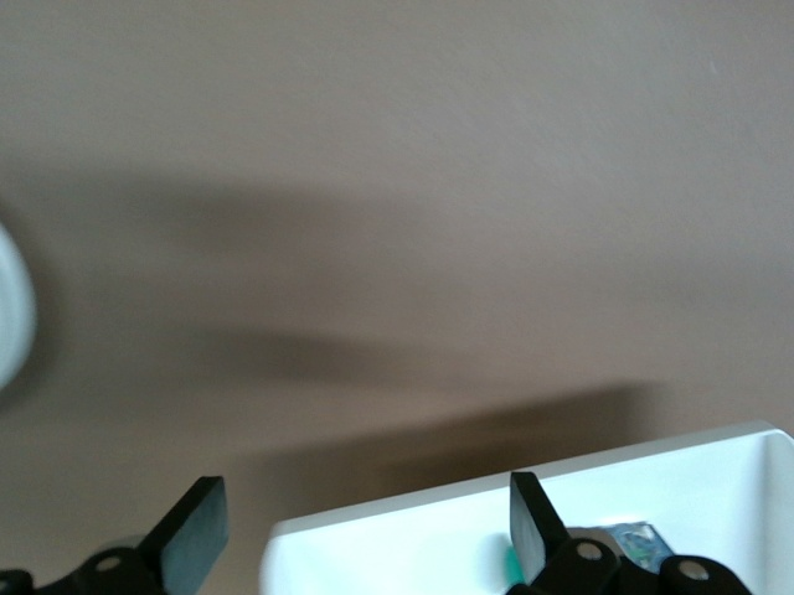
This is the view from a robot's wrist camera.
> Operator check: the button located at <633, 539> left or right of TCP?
Right
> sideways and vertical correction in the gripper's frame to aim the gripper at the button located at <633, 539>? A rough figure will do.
Right 5 inches / down 3 inches
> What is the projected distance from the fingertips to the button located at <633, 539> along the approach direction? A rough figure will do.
Roughly 3 inches
